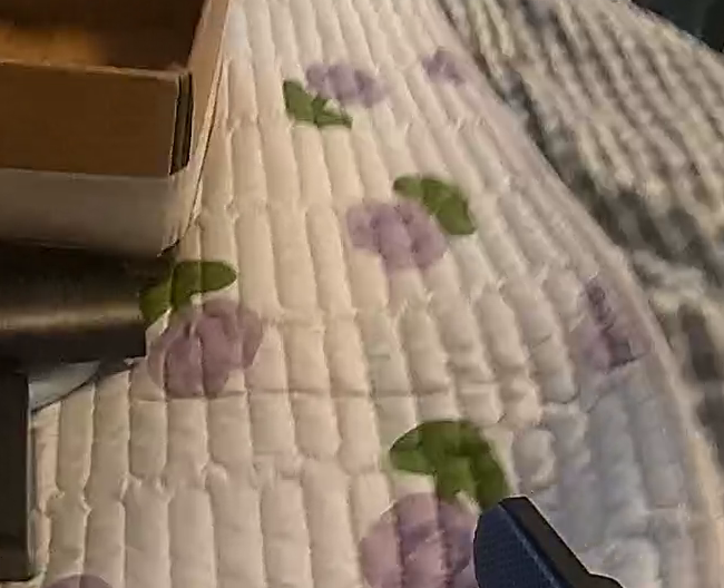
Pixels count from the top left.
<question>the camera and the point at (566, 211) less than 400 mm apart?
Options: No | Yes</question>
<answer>Yes</answer>
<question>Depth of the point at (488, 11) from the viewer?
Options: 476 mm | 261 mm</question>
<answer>476 mm</answer>
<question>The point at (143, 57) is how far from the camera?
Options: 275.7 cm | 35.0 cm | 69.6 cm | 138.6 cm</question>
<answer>35.0 cm</answer>
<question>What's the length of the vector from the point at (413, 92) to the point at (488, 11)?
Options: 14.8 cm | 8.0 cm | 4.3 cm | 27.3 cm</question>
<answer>14.8 cm</answer>
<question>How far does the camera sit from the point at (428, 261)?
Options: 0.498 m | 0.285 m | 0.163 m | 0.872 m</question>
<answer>0.285 m</answer>
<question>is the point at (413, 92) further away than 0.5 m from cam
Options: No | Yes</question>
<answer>No</answer>
